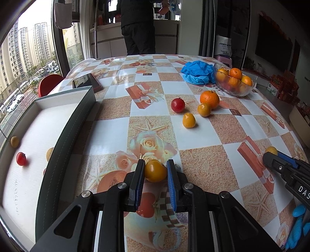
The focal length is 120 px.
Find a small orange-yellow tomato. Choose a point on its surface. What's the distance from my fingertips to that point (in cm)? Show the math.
Where the fingertips would meet: pixel (155, 163), depth ≈ 13.1 cm
Small orange-yellow tomato: pixel (155, 170), depth ≈ 10.7 cm
Ahead = object depth − fingertip depth = 10.7 − 13.1 = -2.4 cm
Right of the fingertips ≈ -0.1 cm
Down from the fingertips ≈ 0.1 cm
Straight-line distance = √(ahead² + right² + down²) = √((-2.4)² + (-0.1)² + 0.1²) = 2.4 cm
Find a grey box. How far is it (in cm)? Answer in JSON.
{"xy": [73, 124], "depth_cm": 14.1}
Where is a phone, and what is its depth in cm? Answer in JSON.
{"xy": [86, 81], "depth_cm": 28.1}
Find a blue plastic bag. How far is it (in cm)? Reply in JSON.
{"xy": [198, 72], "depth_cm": 26.8}
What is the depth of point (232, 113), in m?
0.196
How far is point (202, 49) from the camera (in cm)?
119.1
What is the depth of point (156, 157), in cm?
13.6
